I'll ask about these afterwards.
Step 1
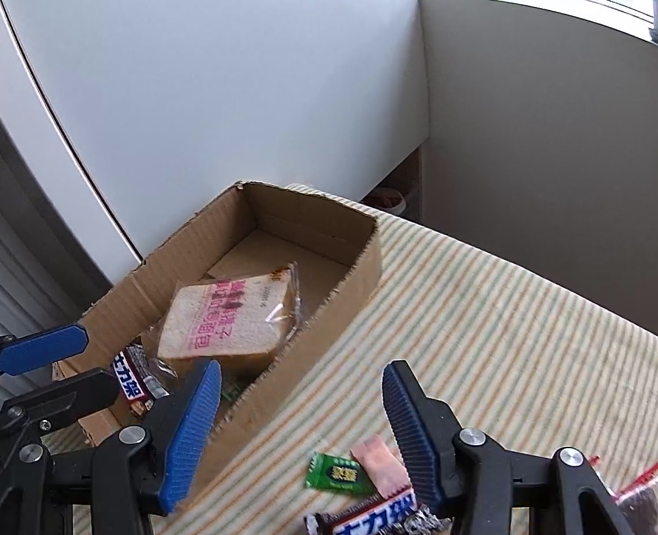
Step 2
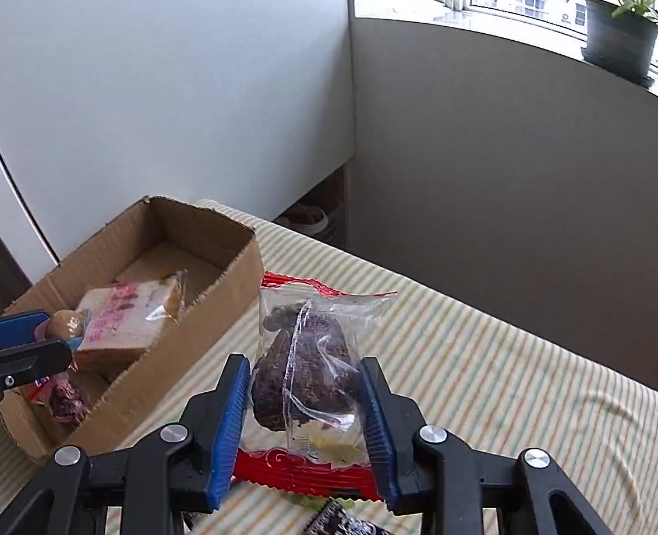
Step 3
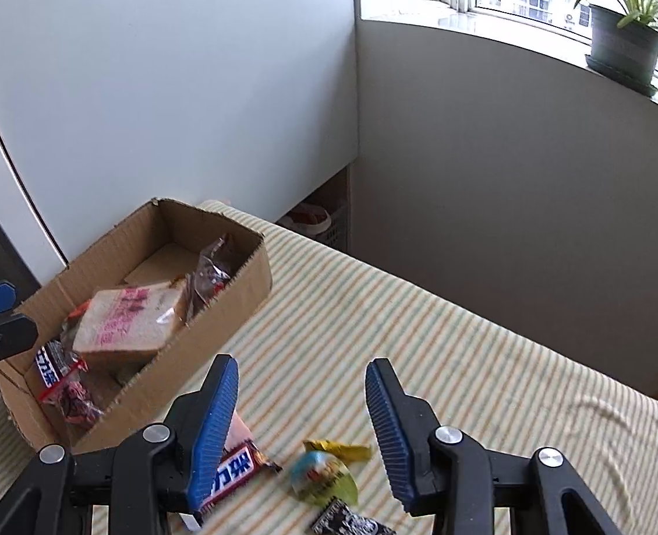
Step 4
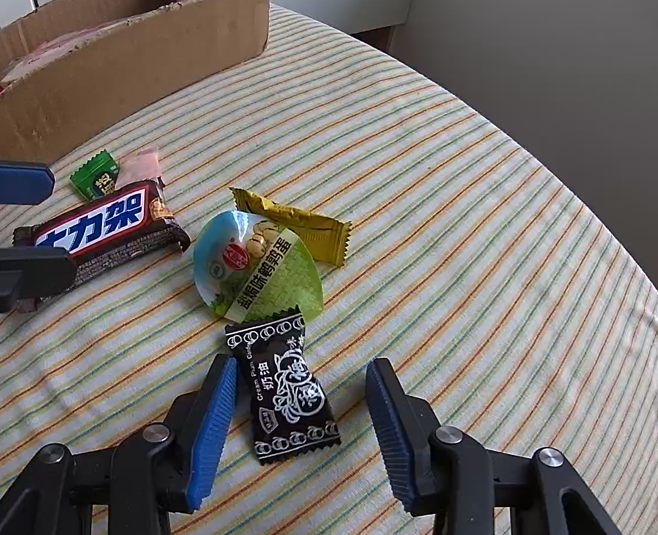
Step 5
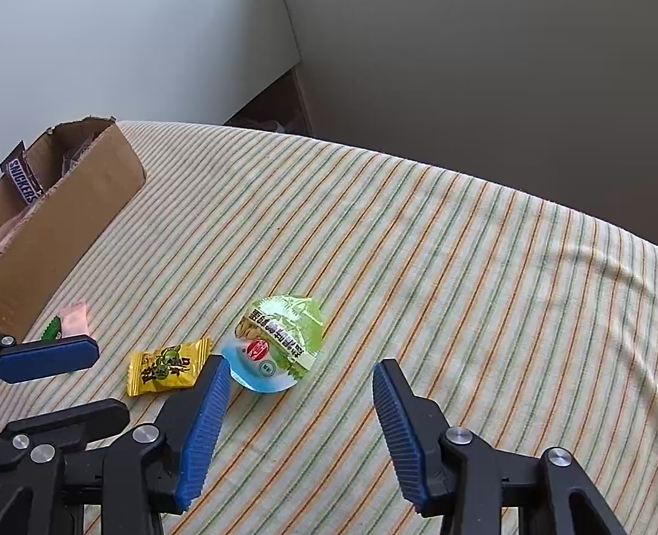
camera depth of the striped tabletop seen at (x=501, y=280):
166 millimetres.
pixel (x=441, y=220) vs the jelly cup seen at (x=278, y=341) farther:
Pixel (x=441, y=220).
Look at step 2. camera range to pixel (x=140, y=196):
380 millimetres.
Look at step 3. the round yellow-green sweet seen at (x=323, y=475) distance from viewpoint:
203 millimetres.
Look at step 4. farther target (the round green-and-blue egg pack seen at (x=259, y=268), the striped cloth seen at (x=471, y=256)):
The striped cloth.
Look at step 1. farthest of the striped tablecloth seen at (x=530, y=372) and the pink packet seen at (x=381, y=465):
The striped tablecloth.
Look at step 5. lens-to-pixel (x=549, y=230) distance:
176 millimetres.
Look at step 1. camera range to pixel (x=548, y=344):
242 millimetres.
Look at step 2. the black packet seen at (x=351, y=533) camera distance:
175 millimetres.
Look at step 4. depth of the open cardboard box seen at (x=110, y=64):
138 millimetres.
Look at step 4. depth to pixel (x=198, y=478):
67 millimetres.
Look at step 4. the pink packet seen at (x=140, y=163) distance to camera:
153 millimetres.
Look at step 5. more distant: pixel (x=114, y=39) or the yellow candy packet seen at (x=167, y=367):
Pixel (x=114, y=39).
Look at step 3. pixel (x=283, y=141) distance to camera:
562 millimetres.
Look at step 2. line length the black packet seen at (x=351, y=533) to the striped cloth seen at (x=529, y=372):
186 millimetres.
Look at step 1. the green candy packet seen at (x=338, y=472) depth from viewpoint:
205 millimetres.
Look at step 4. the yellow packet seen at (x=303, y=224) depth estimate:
128 millimetres.
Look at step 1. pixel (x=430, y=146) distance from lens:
742 millimetres.
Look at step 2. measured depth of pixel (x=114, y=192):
348 millimetres.
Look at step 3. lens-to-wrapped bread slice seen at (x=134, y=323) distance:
262 millimetres.
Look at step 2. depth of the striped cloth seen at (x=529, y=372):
254 millimetres.
